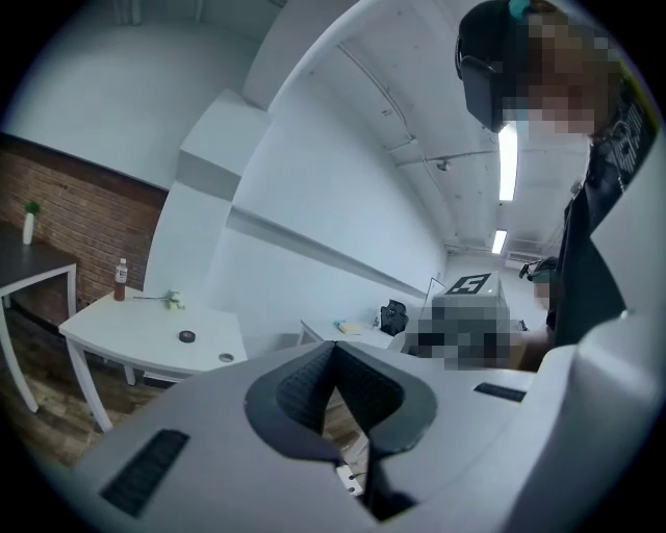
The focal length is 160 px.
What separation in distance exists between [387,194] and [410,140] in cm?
77.7

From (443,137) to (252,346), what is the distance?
3031 mm

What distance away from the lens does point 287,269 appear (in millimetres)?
1382

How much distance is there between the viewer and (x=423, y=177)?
2.121 meters

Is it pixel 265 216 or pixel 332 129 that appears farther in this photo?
pixel 332 129

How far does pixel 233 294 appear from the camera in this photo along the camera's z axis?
1116 mm

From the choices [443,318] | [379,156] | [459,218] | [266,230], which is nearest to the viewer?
[443,318]

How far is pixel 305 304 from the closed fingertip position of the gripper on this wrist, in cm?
149.4

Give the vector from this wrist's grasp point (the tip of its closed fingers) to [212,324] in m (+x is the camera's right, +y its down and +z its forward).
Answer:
(-0.688, 0.273, 0.618)

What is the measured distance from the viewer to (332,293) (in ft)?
5.660

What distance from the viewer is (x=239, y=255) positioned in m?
1.117

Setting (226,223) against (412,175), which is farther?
(412,175)

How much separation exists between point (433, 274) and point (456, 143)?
2.838 meters

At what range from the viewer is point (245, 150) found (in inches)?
29.46

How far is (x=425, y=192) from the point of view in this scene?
242.5 centimetres

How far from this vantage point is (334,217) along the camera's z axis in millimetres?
1499

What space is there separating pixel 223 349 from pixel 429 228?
369.5 cm

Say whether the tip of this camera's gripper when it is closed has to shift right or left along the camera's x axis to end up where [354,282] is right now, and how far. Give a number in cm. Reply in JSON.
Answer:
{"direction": "right", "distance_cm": 24.3}

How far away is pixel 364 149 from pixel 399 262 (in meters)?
1.666

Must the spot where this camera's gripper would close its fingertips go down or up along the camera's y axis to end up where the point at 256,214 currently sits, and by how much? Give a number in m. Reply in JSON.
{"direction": "up", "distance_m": 0.432}

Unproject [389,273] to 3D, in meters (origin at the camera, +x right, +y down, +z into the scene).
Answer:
(0.813, 0.102, 2.215)

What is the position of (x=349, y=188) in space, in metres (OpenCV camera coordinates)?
(0.162, -0.822, 1.567)

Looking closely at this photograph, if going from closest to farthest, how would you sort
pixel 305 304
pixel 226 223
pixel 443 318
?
pixel 443 318
pixel 226 223
pixel 305 304

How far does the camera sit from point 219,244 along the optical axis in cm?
100.7

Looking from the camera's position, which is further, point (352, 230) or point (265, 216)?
point (352, 230)

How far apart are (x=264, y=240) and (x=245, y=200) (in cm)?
36.1

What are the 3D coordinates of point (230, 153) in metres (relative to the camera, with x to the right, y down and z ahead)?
(-0.601, -0.658, 0.703)
